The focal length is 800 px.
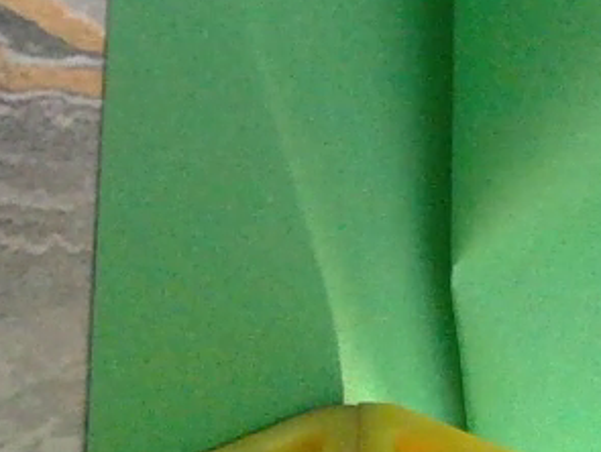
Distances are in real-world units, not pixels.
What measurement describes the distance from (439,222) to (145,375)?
0.04 metres

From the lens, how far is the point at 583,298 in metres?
0.09

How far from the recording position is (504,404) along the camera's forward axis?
100 millimetres

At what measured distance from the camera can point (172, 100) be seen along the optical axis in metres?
0.06

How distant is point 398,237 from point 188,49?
0.111 feet

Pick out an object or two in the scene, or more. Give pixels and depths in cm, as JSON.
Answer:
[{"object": "paper", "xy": [575, 68], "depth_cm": 7.6}]

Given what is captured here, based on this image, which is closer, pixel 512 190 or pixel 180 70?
pixel 180 70

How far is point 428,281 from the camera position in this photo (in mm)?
92

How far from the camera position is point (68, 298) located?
0.211ft

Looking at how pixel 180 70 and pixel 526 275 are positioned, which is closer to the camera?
pixel 180 70

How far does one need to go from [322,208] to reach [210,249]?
1.2 cm

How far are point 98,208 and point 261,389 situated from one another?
0.03 m

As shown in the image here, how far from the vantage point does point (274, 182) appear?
7.1 cm

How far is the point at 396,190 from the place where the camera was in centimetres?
8.2

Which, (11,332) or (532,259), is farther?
(532,259)

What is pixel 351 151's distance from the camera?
0.248 ft

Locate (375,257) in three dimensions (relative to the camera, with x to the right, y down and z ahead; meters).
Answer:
(0.008, 0.003, 0.084)

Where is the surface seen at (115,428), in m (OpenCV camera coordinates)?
(-0.016, 0.018, 0.072)
